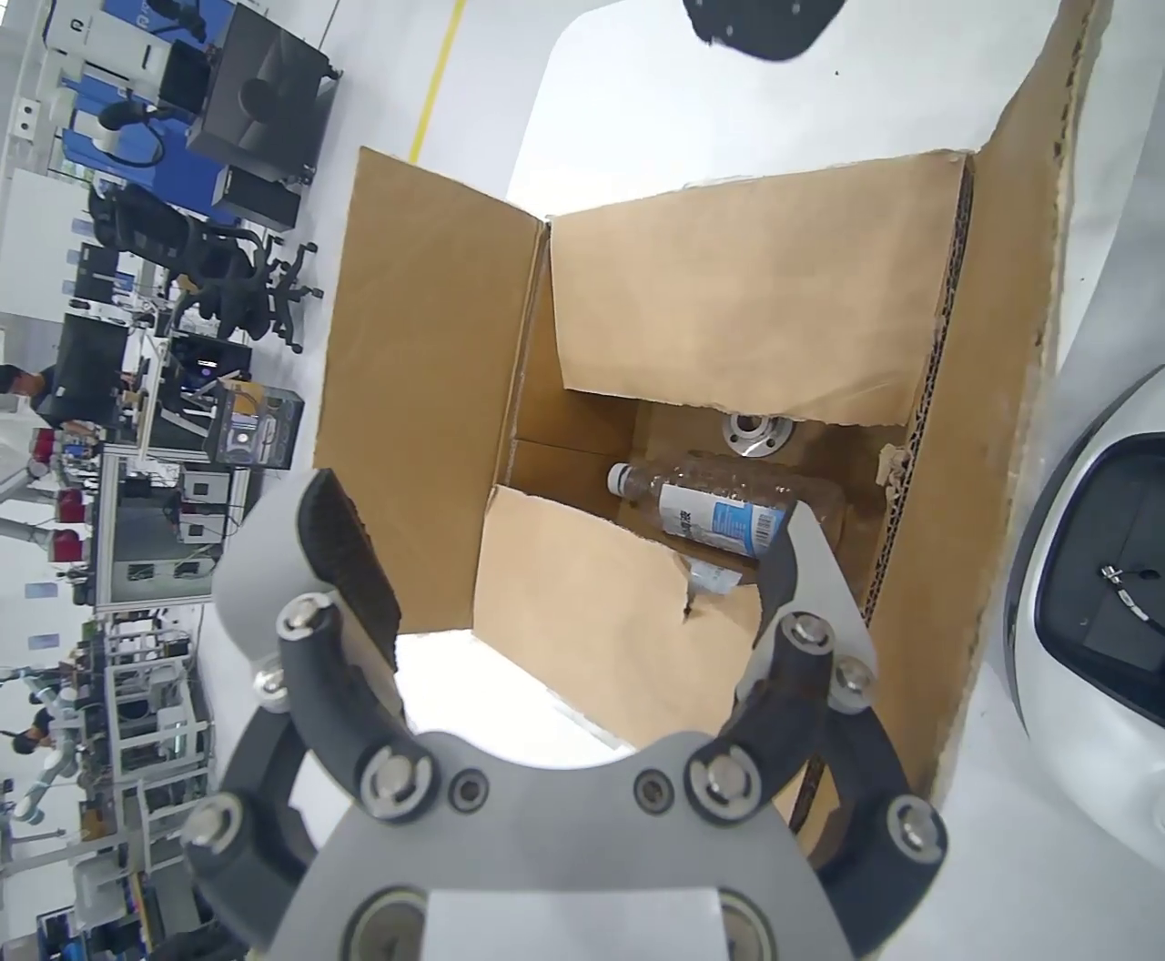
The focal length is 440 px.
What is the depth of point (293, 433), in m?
2.70
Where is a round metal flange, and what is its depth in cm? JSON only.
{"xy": [750, 435], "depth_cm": 34.4}
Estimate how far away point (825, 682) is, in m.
0.07
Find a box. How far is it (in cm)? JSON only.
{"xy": [884, 301], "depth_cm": 18.7}
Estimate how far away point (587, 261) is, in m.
0.29
